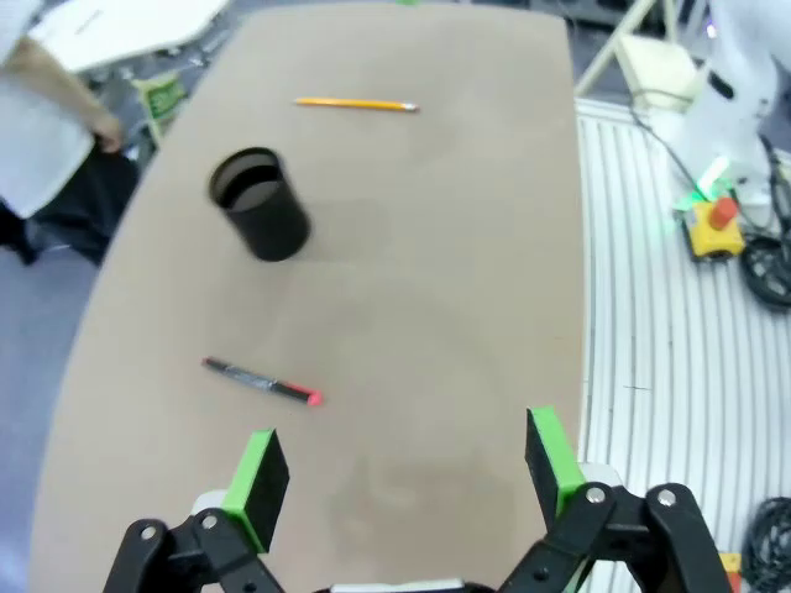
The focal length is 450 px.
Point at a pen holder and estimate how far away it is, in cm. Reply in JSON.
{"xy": [260, 205], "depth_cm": 40.6}
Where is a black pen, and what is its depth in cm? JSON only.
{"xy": [260, 379], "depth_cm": 43.1}
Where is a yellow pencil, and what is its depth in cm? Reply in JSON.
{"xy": [356, 104], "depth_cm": 57.5}
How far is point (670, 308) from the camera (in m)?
0.56
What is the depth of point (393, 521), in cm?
37.5
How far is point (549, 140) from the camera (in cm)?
52.7
